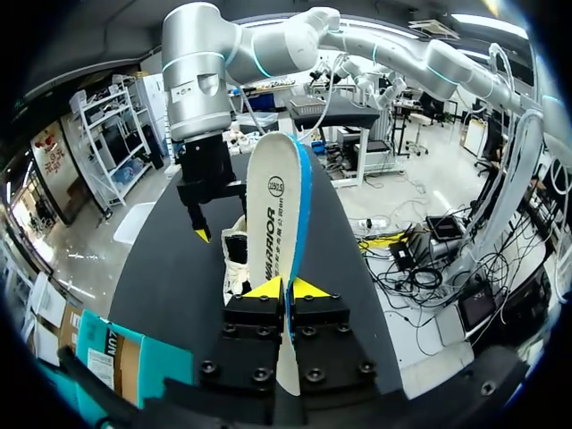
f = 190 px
| shoe in frame | yes |
